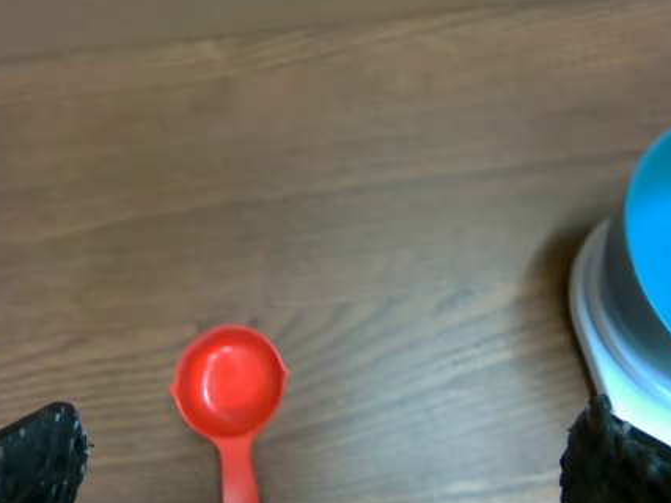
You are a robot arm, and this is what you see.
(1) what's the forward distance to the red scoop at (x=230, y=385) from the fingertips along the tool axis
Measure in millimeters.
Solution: 173mm
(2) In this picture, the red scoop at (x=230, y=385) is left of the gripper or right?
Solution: left
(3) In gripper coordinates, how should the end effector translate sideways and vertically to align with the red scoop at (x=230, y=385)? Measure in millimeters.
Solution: left 63mm / down 137mm
